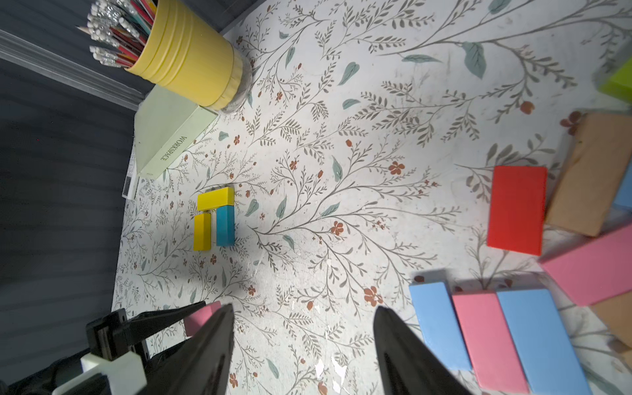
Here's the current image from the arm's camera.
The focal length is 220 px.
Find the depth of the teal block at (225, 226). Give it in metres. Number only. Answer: 0.358
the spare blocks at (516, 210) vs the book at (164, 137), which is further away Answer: book
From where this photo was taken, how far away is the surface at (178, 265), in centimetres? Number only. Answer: 44.9
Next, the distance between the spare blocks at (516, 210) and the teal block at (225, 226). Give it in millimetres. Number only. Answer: 350
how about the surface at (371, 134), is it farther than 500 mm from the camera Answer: no
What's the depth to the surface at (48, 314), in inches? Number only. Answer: 21.7
